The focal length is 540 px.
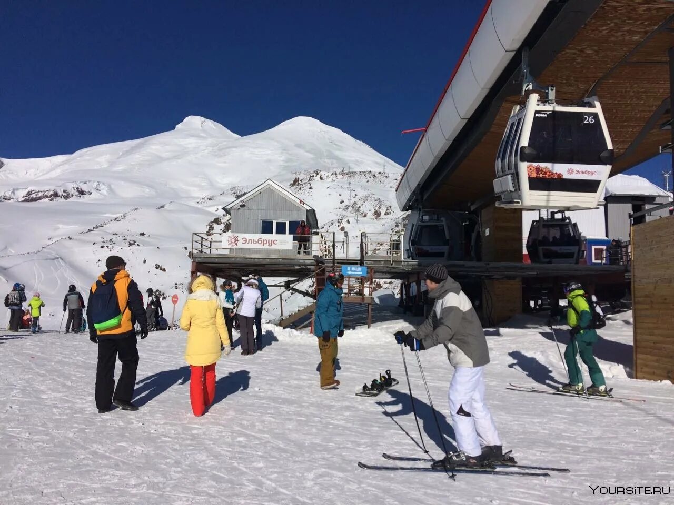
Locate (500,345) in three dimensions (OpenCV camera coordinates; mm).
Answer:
(4251, 2430, 14047)

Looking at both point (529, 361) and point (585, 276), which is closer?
point (529, 361)

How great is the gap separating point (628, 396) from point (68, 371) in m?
9.20

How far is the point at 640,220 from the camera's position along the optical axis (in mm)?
35688

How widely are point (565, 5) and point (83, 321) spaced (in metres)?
19.9

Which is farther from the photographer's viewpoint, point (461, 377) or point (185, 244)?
point (185, 244)

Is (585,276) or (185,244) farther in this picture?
(185,244)

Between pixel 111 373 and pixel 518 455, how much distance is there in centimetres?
452

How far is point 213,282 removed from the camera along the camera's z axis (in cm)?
670

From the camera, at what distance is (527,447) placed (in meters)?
5.37

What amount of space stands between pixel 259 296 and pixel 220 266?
932 centimetres

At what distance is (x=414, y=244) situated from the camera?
75.2ft

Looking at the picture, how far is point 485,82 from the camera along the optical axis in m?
11.8

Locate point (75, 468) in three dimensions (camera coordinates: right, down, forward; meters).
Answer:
(-2.09, 1.72, 4.31)

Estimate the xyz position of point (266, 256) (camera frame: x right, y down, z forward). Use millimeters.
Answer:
(-2622, 147, 20156)

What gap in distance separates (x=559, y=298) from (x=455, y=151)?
9.01 metres

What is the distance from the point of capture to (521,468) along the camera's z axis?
4.59 m

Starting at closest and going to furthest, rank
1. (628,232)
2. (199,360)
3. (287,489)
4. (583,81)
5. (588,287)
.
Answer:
1. (287,489)
2. (199,360)
3. (583,81)
4. (588,287)
5. (628,232)

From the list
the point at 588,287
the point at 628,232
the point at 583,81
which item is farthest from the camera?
the point at 628,232

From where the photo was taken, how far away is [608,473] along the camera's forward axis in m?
4.53

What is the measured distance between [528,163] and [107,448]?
25.2 ft

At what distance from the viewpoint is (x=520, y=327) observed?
18.7m

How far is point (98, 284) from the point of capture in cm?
618
